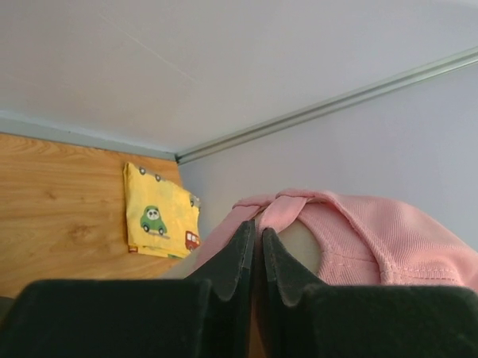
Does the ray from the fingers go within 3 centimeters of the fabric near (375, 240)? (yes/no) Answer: No.
